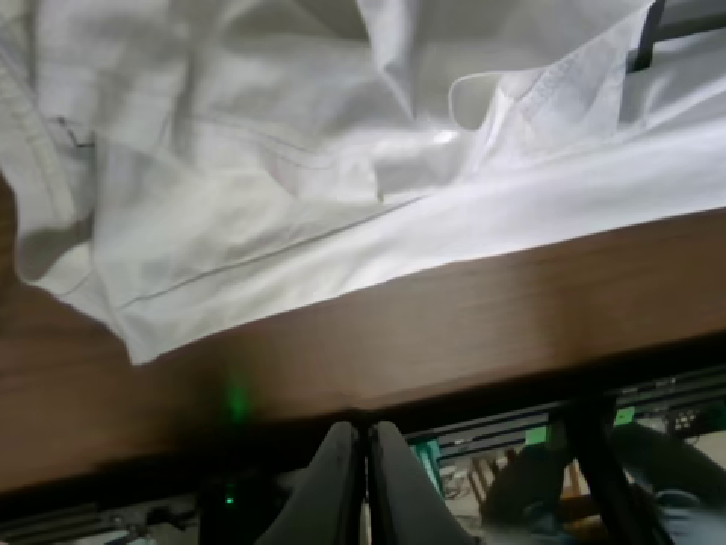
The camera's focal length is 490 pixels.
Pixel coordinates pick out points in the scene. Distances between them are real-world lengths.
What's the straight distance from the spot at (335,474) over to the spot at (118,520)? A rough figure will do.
36 cm
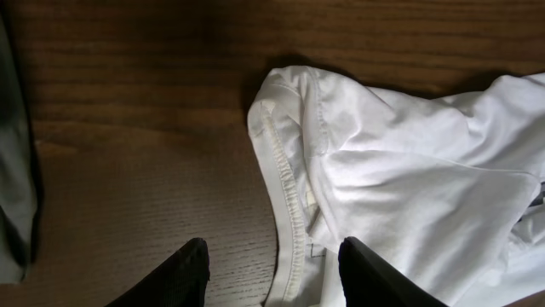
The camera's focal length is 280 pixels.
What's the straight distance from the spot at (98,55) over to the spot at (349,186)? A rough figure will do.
20 cm
